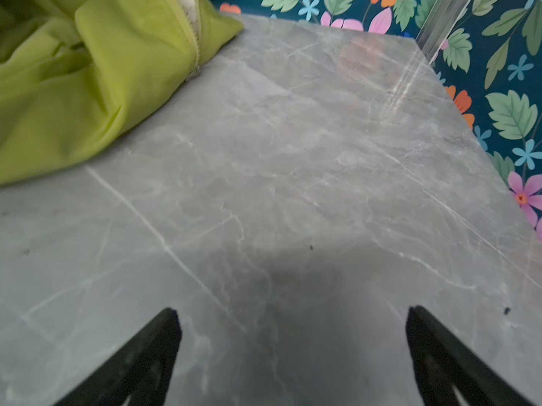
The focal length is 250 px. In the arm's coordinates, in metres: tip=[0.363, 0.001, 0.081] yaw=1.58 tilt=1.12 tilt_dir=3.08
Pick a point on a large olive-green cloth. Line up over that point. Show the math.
Large olive-green cloth: pixel (18, 90)
Spot straight below the gripper: (271, 341)
Error right in the image ≈ -0.162 m
Error up in the image ≈ 0.113 m
Image right, in the arm's axes = (cos(yaw), sin(yaw)) = (cos(1.58), sin(1.58)) = (-0.009, 1.000)
Image up, in the arm's axes = (-sin(yaw), cos(yaw)) = (-1.000, -0.009)
Move = error right * image right + error up * image up = -0.162 * (-0.009, 1.000) + 0.113 * (-1.000, -0.009) = (-0.112, -0.163) m
Target = tip + move = (0.363, 0.001) + (-0.112, -0.163) = (0.251, -0.162) m
Distance to move = sqrt((-0.112)^2 + (-0.163)^2) = 0.198 m
Lined up before moving (within 0.02 m)? 0.198 >= 0.02, so no
